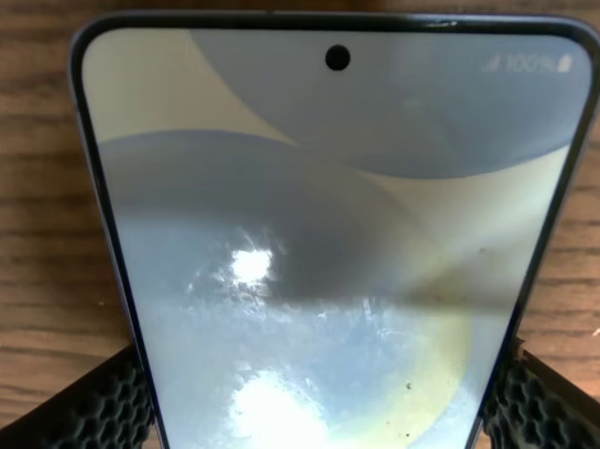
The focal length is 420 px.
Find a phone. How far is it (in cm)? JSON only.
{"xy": [332, 153], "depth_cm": 6.5}
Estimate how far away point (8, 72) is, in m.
0.065
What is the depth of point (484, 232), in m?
0.071
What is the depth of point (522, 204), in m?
0.068
